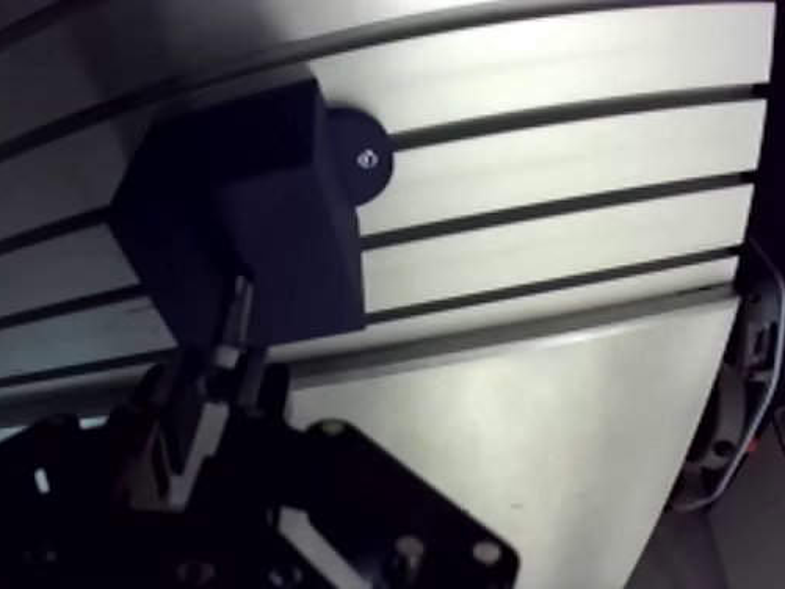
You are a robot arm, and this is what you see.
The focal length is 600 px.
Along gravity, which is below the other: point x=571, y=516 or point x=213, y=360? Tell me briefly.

It's point x=571, y=516.

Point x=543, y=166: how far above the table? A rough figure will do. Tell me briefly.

It's 0 cm up.

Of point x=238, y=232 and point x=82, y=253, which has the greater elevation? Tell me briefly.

Point x=238, y=232 is higher.

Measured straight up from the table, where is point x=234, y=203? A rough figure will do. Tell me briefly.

Its height is 7 cm.

